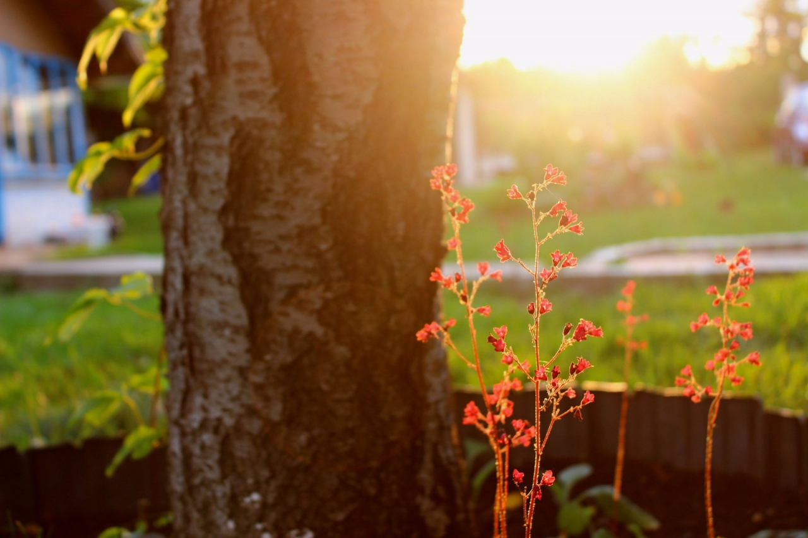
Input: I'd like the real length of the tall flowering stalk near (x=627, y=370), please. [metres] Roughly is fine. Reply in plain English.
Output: Around 0.3 metres, longest side.
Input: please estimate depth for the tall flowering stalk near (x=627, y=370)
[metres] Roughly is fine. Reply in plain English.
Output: Around 1.4 metres.
